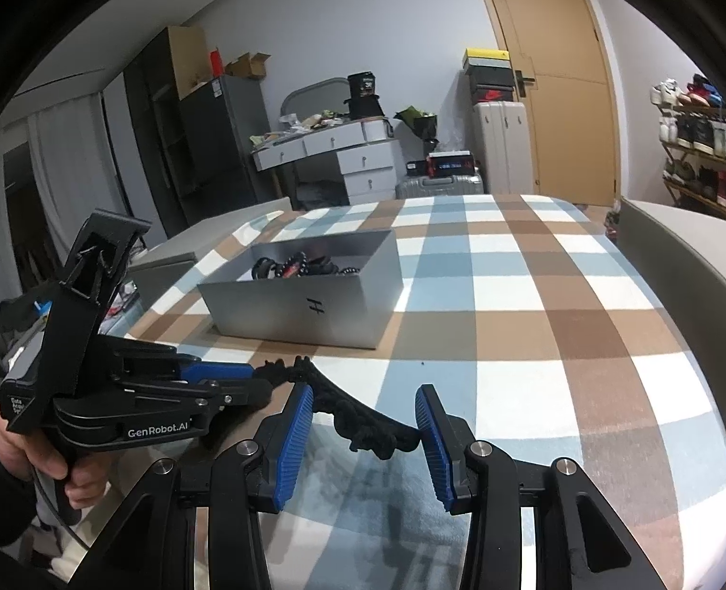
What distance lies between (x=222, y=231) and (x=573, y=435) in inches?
26.88

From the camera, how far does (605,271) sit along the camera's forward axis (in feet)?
0.807

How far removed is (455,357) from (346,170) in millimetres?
1766

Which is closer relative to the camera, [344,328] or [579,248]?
[344,328]

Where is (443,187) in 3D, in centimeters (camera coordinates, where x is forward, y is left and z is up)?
(141.5, -41.1, 56.1)

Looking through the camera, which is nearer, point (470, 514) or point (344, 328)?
point (470, 514)

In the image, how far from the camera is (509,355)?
0.619 ft

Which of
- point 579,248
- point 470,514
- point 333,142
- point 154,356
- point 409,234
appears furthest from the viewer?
point 333,142

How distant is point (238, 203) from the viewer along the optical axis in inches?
80.18

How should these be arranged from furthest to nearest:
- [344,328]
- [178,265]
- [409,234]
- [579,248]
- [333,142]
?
1. [333,142]
2. [178,265]
3. [409,234]
4. [579,248]
5. [344,328]

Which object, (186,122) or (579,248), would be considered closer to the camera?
(579,248)

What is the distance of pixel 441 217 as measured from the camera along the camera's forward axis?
1.596 feet

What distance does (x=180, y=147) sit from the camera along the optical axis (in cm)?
195.1

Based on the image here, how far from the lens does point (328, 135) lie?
64.17 inches

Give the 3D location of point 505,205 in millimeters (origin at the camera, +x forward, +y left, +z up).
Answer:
(498, -271, 175)

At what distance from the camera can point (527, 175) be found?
55.26 inches

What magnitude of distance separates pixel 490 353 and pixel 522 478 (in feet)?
0.459

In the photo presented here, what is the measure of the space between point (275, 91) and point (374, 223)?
2.222 metres

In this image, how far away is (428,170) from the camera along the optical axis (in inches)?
57.19

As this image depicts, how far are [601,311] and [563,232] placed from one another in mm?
201

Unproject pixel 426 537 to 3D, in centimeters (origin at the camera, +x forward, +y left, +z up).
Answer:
(9.9, -2.9, -11.0)

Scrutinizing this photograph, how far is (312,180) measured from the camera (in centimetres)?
221.9

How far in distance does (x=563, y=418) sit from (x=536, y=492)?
0.340ft
